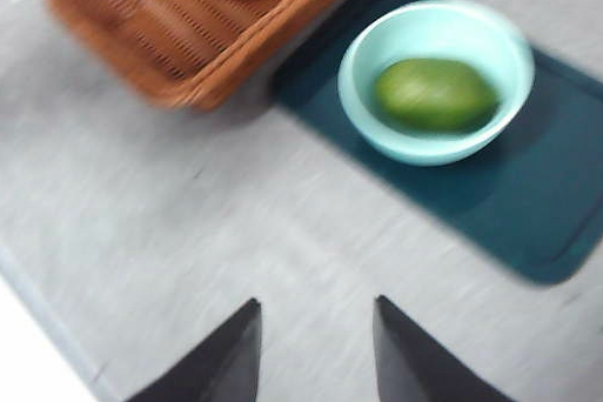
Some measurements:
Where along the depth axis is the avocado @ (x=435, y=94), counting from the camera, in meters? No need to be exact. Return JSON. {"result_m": 0.35}
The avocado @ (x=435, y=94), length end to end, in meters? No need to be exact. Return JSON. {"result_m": 0.08}
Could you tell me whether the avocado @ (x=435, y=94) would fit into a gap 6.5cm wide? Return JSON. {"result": true}
